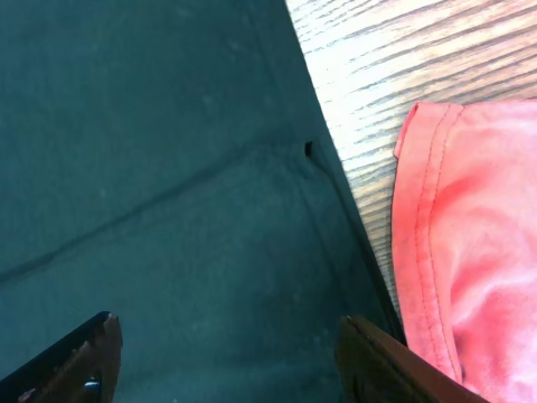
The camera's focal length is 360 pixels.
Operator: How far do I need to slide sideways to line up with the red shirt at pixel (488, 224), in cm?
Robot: Right: 12.3 centimetres.
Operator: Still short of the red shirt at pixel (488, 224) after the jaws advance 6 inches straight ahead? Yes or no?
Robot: No.
